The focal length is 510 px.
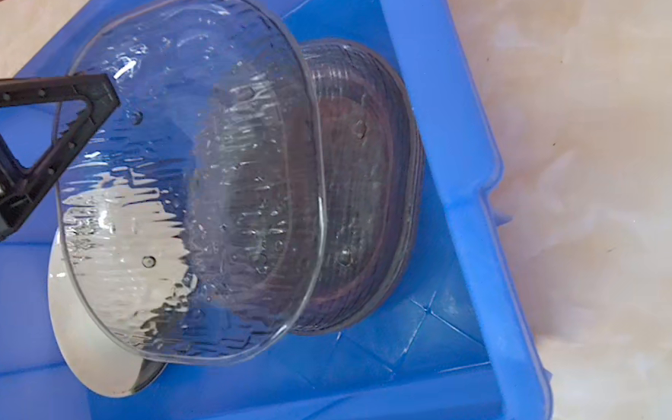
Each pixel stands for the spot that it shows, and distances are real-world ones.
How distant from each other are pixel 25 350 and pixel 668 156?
40.7 cm

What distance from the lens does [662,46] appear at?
242 millimetres

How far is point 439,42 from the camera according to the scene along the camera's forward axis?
0.180m

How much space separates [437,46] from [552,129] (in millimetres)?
102

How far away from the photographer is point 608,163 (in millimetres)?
247

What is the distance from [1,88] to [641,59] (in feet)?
0.903

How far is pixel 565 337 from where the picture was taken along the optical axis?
249 mm

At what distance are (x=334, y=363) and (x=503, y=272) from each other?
0.151m

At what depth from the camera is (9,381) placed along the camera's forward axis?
0.335 metres

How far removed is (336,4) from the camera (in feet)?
1.010

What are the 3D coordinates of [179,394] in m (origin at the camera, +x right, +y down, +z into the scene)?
(-0.112, 0.122, 0.345)

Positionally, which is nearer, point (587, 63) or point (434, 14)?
point (434, 14)

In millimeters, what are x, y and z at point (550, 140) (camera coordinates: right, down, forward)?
(95, -30, 258)

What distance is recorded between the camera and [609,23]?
0.251 metres

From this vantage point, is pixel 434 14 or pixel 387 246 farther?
pixel 387 246

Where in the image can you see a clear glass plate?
(192,170)

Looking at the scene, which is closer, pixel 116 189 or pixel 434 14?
pixel 434 14

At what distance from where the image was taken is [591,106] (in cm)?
25.2
